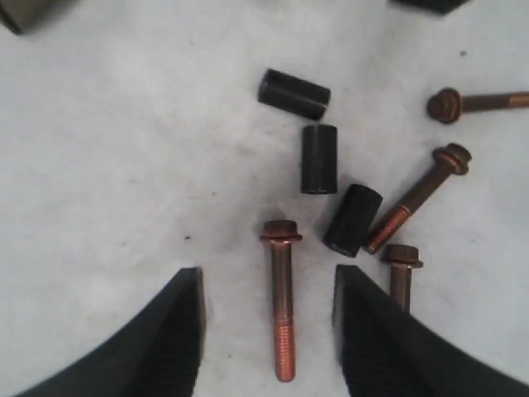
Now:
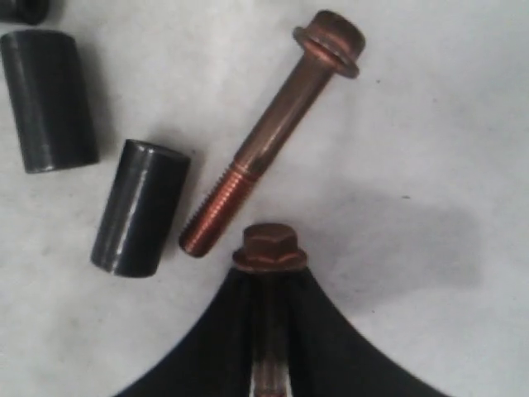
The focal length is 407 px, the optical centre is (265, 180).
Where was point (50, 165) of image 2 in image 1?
[319, 190]
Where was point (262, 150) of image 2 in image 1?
[418, 200]
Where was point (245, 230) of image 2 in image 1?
[393, 243]
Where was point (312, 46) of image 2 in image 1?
[449, 156]
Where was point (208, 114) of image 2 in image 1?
[382, 178]
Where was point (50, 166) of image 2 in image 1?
[323, 189]
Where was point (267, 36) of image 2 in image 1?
[415, 146]
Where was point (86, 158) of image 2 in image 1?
[333, 188]
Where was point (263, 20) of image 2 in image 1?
[414, 138]
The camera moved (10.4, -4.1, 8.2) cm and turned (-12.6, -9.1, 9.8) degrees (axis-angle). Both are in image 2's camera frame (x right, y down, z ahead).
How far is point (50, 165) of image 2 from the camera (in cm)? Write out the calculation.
In image 1: (319, 190)
Lens distortion: small
With the camera's turn undone = (319, 190) rotated by (12.6, 9.1, -9.8) degrees = (382, 83)
Disparity in x = 382 − 50 = 332 px
Pixels from centre = 382 − 265 = 117 px
Depth = (focal length × move right − pixels from centre × move ahead) / disparity = (407 × 10.4 − 117 × 8.2) / 332 = (4232.8 − 959.4) / 332 = 3273.4 / 332 = 9.9 cm
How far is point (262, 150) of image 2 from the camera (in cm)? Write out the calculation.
In image 1: (418, 200)
Lens distortion: small
With the camera's turn undone = (418, 200) rotated by (12.6, 9.1, -9.8) degrees = (495, 73)
Disparity in x = 495 − 262 = 233 px
Pixels from centre = 495 − 265 = 230 px
Depth = (focal length × move right − pixels from centre × move ahead) / disparity = (407 × 10.4 − 230 × 8.2) / 233 = (4232.8 − 1886) / 233 = 2346.8 / 233 = 10.1 cm
